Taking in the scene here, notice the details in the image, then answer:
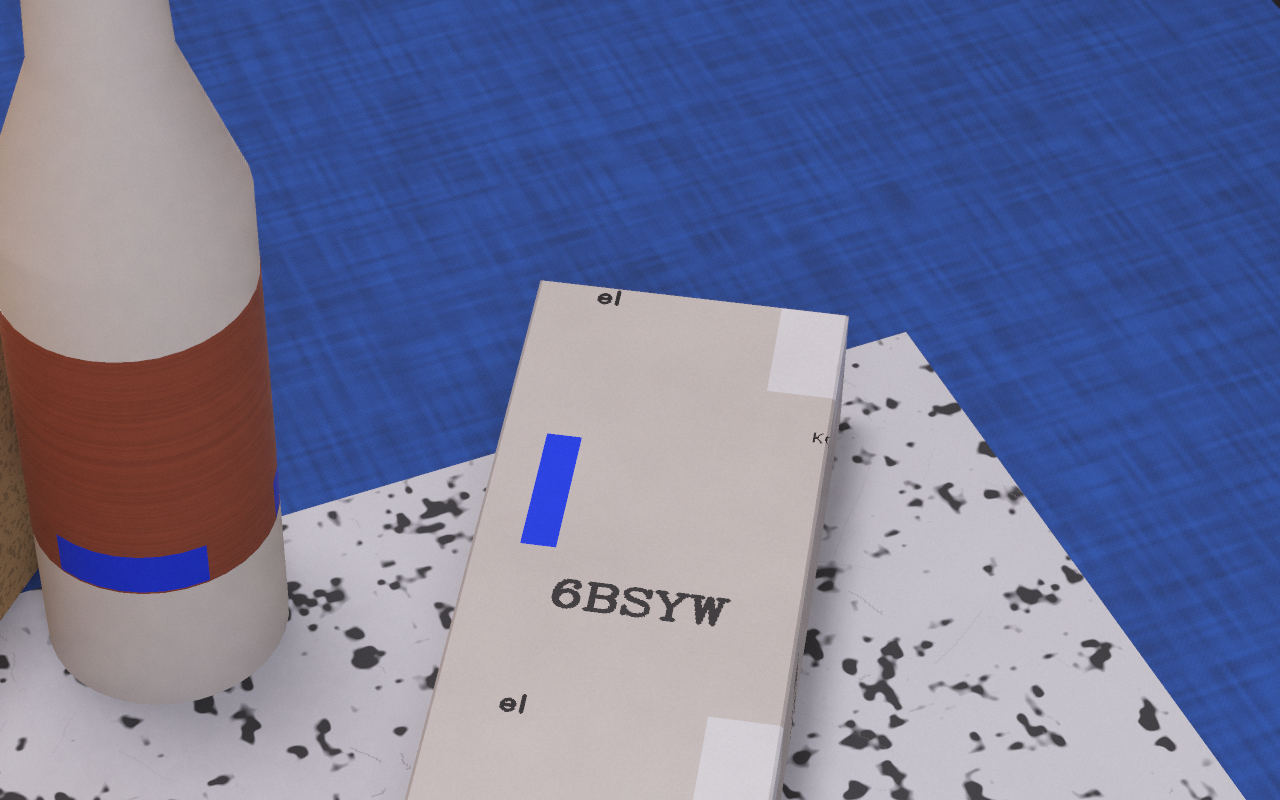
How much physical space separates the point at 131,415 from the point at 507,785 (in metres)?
0.118

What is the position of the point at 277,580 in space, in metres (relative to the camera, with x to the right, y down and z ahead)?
(-0.089, 0.044, 0.806)

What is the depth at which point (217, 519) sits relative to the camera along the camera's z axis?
76.7 centimetres

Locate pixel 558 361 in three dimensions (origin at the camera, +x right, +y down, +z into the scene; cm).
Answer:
(-2.1, -1.0, 83.8)

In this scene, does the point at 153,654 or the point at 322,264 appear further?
the point at 322,264

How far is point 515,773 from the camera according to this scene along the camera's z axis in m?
0.740

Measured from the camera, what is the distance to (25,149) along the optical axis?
702 mm

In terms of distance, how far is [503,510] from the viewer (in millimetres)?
799

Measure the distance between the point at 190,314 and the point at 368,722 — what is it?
0.130 meters

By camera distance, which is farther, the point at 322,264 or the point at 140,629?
the point at 322,264

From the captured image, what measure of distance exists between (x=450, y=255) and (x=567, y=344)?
9.3 cm

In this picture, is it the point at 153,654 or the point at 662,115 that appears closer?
the point at 153,654

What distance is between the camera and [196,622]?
0.786 metres

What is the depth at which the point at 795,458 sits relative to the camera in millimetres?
814

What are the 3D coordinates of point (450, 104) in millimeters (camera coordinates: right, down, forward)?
(-56, -87, 973)

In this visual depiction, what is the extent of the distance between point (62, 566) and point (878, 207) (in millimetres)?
279

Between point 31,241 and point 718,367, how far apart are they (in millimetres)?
200

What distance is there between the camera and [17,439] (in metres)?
0.802

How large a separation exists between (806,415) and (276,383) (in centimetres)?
15.3

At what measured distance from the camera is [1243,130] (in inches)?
38.21

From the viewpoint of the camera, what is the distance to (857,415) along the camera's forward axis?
88.1 centimetres
